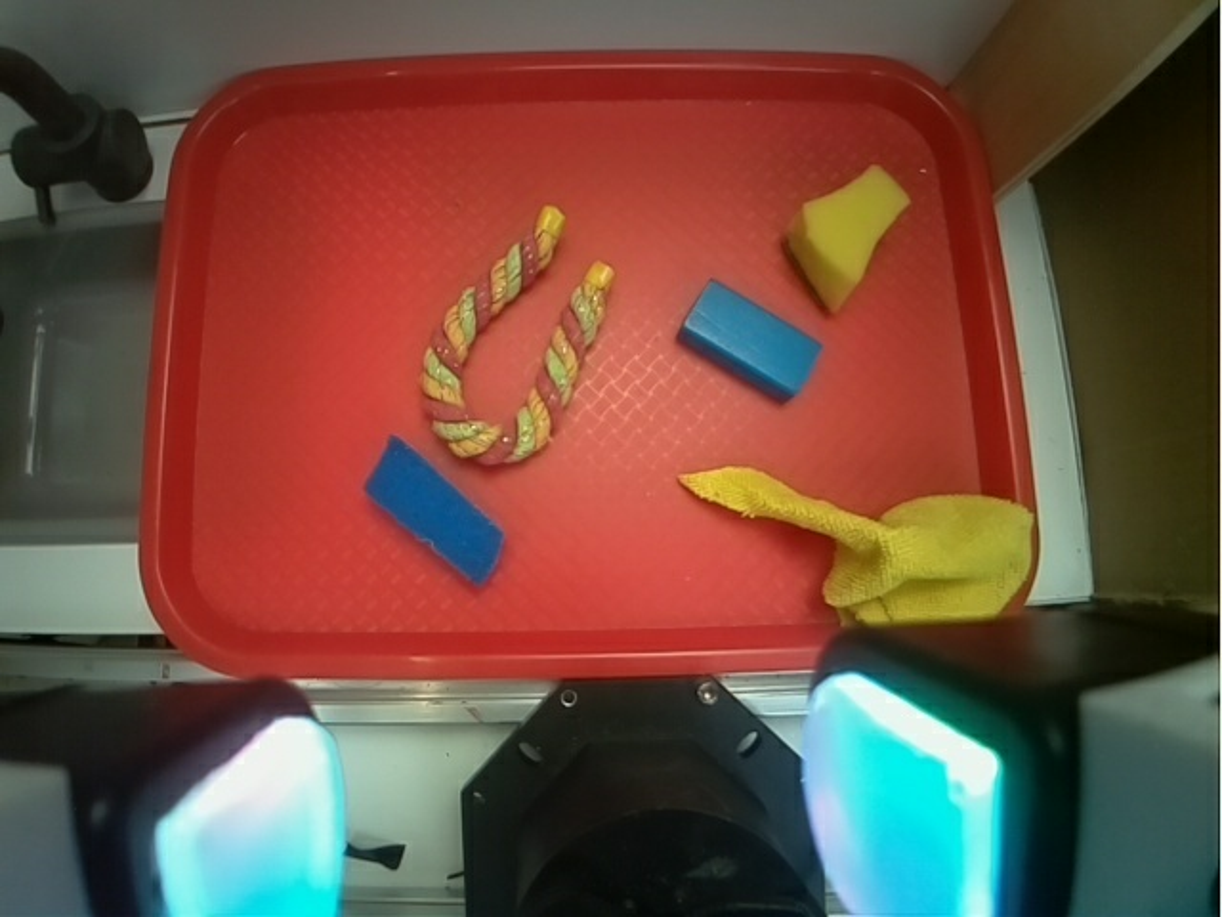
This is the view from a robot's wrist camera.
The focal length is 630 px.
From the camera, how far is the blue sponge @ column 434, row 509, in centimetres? ~26 centimetres
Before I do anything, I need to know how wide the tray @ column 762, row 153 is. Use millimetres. ~393 millimetres
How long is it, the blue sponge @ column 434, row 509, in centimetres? ~7 centimetres
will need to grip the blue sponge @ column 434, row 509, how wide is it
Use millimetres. ~28 millimetres
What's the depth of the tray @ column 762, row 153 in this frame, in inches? ~12 inches
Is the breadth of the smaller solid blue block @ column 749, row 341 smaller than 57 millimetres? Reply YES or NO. YES
